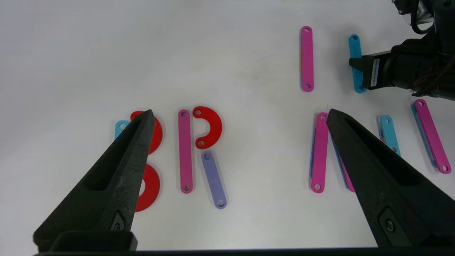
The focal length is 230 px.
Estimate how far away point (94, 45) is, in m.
0.394
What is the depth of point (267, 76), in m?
0.403
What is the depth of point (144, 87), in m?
0.380
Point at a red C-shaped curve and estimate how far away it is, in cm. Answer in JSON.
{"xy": [203, 112], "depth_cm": 37.2}
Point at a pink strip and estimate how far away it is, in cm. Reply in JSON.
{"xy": [185, 155], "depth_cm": 35.0}
